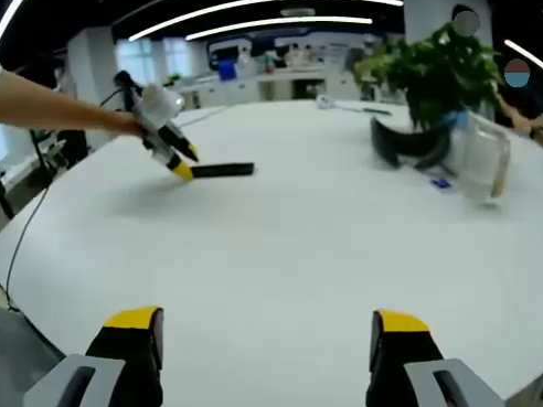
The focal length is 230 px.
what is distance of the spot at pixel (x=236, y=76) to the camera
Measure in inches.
approximately 110.7in

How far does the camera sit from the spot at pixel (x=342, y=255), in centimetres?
approximately 25.9cm

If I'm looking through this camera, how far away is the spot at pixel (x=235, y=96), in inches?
approximately 94.8in

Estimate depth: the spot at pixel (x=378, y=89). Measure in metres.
approximately 2.061m

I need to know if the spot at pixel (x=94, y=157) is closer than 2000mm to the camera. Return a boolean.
true

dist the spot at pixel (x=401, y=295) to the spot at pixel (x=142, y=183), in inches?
approximately 20.3in

